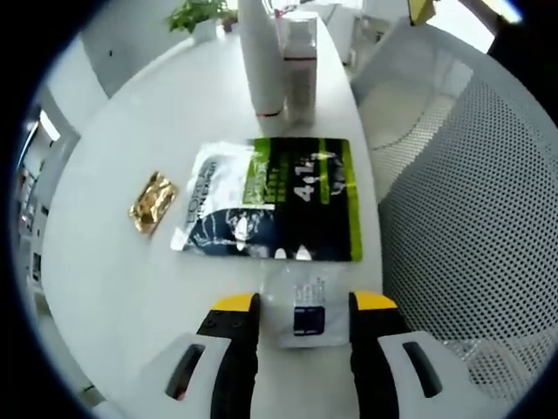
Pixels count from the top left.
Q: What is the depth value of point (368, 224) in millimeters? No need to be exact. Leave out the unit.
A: 140
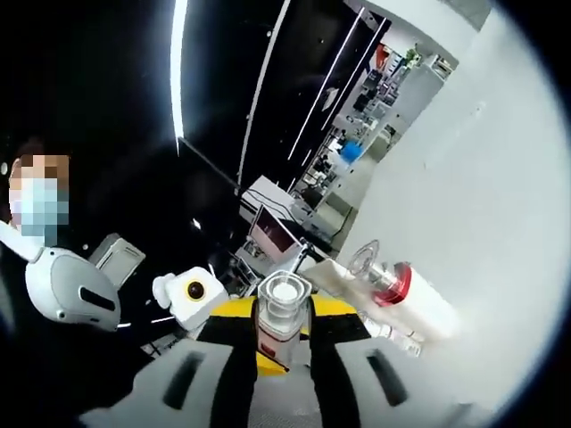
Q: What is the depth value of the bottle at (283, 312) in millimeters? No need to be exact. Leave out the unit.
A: 101
